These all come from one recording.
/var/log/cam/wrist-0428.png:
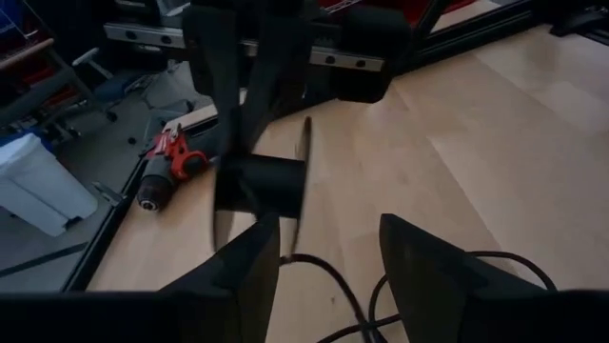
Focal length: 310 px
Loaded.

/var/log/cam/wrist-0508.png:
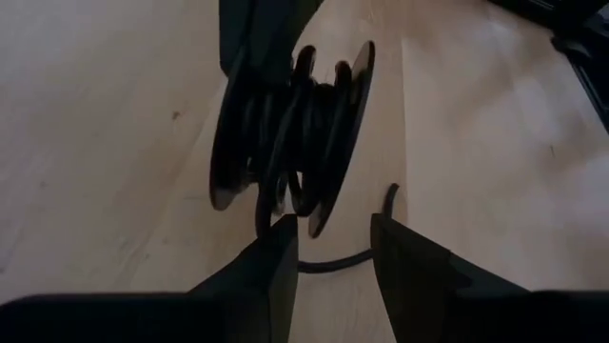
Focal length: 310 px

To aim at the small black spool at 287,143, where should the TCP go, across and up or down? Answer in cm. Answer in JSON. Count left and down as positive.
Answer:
{"left_cm": 1.6, "down_cm": -3.2}
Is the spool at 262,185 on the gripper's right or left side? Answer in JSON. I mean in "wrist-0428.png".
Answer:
{"value": "left"}
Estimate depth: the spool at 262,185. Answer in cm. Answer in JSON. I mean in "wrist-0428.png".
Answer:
{"value_cm": 13.2}
